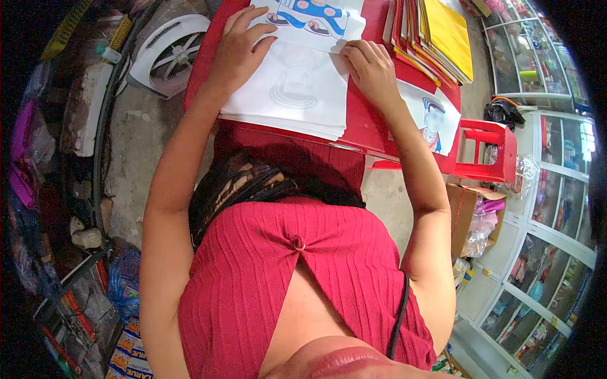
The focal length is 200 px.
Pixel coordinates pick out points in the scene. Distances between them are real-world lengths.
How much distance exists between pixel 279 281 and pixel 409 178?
0.29 metres

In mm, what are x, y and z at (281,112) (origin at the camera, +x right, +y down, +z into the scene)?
(-38, -126, 277)

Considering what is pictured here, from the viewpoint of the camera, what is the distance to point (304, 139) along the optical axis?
0.37 m

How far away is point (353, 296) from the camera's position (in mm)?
154

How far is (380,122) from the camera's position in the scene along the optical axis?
329 millimetres

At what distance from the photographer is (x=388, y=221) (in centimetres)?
99.2

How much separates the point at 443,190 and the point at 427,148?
3.15 inches

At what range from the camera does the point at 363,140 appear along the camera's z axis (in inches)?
13.59

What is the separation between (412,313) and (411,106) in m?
0.36

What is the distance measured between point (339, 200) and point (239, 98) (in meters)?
0.28

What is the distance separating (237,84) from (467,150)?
1.45m

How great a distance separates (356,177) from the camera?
42.0 centimetres

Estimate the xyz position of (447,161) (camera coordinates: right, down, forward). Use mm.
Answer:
(361, -87, 397)

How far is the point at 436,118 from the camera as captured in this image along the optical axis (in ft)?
1.07

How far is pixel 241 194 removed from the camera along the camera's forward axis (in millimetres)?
282

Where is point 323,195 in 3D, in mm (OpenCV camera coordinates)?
(36, 1, 398)

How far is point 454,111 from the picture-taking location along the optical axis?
0.36m
